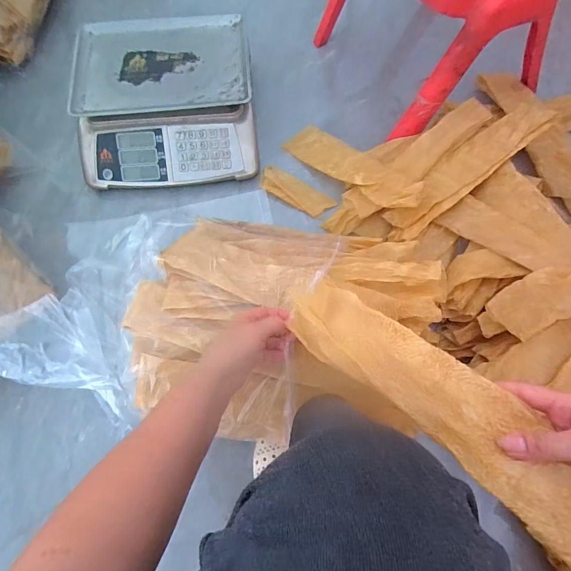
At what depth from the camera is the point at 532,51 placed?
707 millimetres

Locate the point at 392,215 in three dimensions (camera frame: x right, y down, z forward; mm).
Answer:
(201, -132, 688)

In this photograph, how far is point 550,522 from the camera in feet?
0.91

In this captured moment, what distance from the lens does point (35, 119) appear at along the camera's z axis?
780 mm

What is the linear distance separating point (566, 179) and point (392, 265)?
0.47 metres

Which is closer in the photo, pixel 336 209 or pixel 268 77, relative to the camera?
pixel 336 209

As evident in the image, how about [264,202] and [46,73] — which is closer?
[264,202]

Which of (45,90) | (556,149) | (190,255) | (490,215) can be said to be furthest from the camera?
(45,90)

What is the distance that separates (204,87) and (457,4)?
44.9cm

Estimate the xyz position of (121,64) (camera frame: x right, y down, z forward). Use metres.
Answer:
(-0.322, -0.434, 0.721)

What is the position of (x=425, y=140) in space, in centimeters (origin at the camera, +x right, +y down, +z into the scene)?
(26.4, -27.3, 69.0)

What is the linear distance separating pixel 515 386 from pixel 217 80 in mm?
710

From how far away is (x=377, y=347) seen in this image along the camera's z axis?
36.8 centimetres

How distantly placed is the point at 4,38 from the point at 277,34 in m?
0.60

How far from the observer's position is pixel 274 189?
73.1cm

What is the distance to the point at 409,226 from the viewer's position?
2.201ft

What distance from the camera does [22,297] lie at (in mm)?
573

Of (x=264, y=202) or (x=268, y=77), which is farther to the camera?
(x=268, y=77)

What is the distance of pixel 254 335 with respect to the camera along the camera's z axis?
0.41m

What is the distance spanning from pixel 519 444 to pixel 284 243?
15.14 inches

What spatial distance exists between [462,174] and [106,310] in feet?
2.24

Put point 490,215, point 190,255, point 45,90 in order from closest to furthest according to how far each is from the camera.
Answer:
point 190,255 → point 490,215 → point 45,90

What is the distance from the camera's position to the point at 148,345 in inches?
19.37
